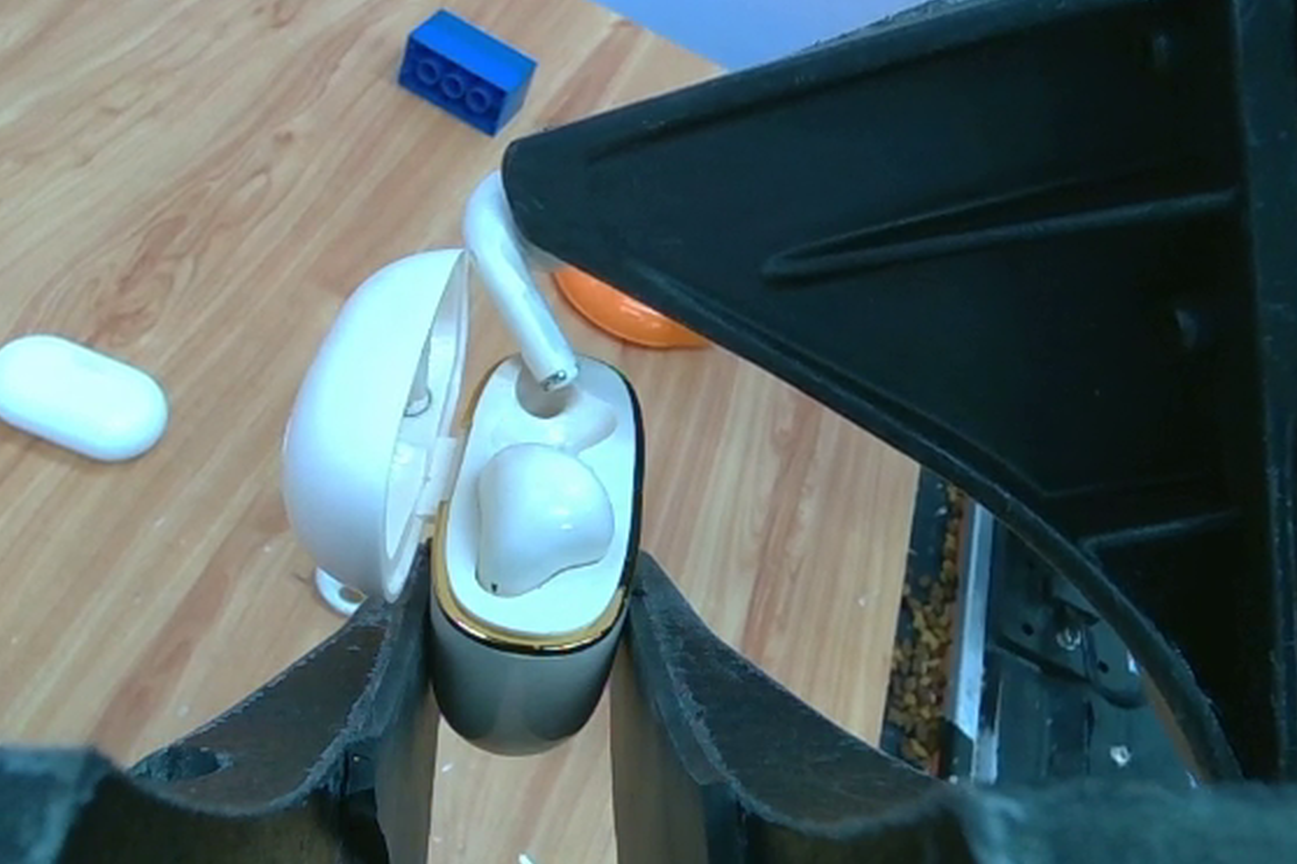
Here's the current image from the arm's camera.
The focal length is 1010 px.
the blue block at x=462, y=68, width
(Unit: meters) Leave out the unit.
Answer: 0.046
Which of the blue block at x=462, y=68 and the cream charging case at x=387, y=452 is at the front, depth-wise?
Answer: cream charging case
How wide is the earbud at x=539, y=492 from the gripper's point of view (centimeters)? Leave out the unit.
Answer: 1.5
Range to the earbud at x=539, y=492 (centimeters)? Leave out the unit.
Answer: 10.7
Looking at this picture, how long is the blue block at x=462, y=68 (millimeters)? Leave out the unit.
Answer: 69
